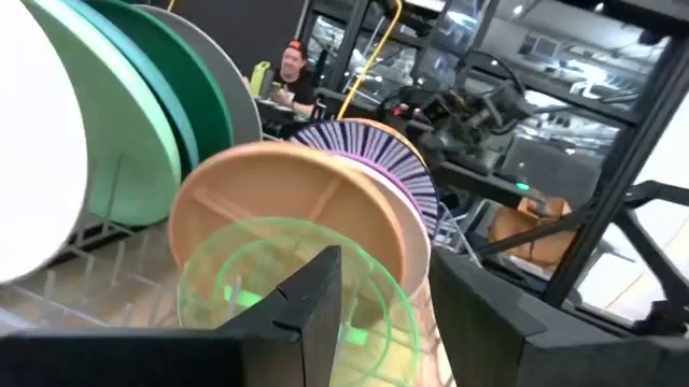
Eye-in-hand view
Prompt: Is it the surface at (x=244, y=28) or the surface at (x=477, y=298) that's farther from the camera? Answer in a sentence.
Response: Of the two, the surface at (x=244, y=28) and the surface at (x=477, y=298), the farther is the surface at (x=244, y=28).

Prompt: Of the surface at (x=484, y=97) and the surface at (x=529, y=285), which is a longer way from the camera? Answer in a sentence.
Response: Of the two, the surface at (x=484, y=97) and the surface at (x=529, y=285), the farther is the surface at (x=529, y=285).

Prompt: Find the distance between the surface at (x=111, y=303) and the camera. (in centimetres) No need to be exact. Answer in a sentence.
Response: The camera is separated from the surface at (x=111, y=303) by 33 centimeters.

Prompt: Give me the depth of the surface at (x=315, y=25). (in centimetres) No need to be exact. Answer in a sentence.
Response: The scene depth at the surface at (x=315, y=25) is 308 centimeters.

